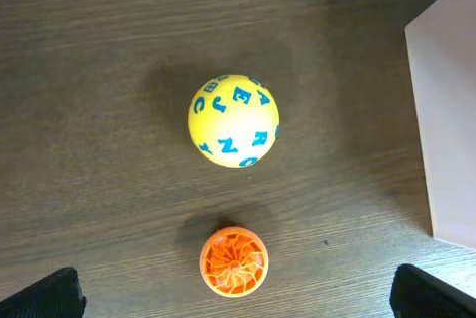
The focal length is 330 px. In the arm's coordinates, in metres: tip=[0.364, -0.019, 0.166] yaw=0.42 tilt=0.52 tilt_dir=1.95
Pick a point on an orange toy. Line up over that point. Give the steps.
Orange toy: at (233, 261)
Going straight down, the gripper lands at: (234, 226)
Gap right in the image ≈ 0.000 m
Gap up in the image ≈ -0.025 m
Image right, in the arm's axes = (cos(yaw), sin(yaw)) = (cos(0.42), sin(0.42)) = (0.913, 0.408)
Image up, in the arm's axes = (-sin(yaw), cos(yaw)) = (-0.408, 0.913)
Move = gap right × image right + gap up × image up = 0.000 × (0.913, 0.408) + (-0.025) × (-0.408, 0.913) = (0.010, -0.023) m
Goal = tip + move = (0.364, -0.019) + (0.010, -0.023) = (0.374, -0.042) m
Length of the move = √(0.010² + (-0.023)²) = 0.025 m
Lined up to begin with (within 0.02 m)? 0.025 ≥ 0.02, so no
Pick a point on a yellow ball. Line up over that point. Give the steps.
Yellow ball: at (233, 115)
Going straight down, the gripper lands at: (234, 226)
Gap right in the image ≈ -0.001 m
Gap up in the image ≈ 0.075 m
Image right, in the arm's axes = (cos(yaw), sin(yaw)) = (cos(0.42), sin(0.42)) = (0.913, 0.408)
Image up, in the arm's axes = (-sin(yaw), cos(yaw)) = (-0.408, 0.913)
Move = gap right × image right + gap up × image up = -0.001 × (0.913, 0.408) + 0.075 × (-0.408, 0.913) = (-0.032, 0.068) m
Goal = tip + move = (0.364, -0.019) + (-0.032, 0.068) = (0.332, 0.049) m
Length of the move = √((-0.032)² + 0.068²) = 0.075 m
Lined up to begin with (within 0.02 m)? 0.075 ≥ 0.02, so no
